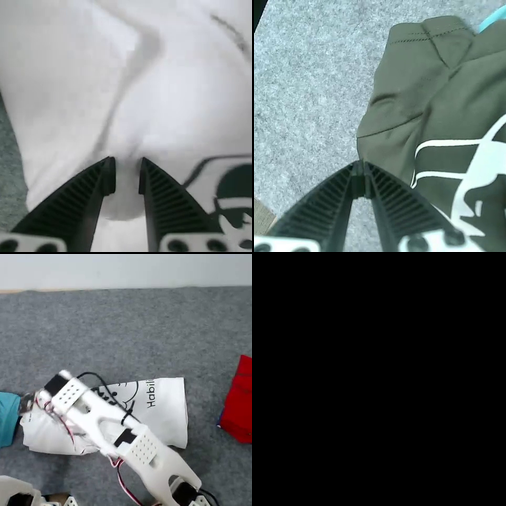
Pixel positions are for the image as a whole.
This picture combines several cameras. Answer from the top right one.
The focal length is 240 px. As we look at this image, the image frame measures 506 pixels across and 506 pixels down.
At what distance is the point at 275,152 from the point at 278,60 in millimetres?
99

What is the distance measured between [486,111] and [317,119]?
0.17 metres

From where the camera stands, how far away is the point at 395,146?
0.20 meters

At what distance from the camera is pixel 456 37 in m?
0.19

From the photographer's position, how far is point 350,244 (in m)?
0.24

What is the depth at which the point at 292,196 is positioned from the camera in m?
0.25

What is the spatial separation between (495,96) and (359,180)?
0.277 feet

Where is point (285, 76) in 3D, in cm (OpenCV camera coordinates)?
(-9.9, -5.2, 24.9)

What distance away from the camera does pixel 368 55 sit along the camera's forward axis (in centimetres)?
22.2

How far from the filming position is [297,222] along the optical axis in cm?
8.5

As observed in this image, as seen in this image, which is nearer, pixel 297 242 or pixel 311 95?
pixel 297 242

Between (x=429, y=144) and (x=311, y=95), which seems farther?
(x=311, y=95)

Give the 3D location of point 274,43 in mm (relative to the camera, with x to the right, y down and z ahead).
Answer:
(-111, -87, 251)

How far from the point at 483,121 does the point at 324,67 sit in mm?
164

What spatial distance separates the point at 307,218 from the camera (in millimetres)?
87

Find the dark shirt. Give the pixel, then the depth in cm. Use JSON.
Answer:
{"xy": [456, 105], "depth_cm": 13.5}

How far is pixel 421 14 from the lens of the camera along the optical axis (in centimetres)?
20.5
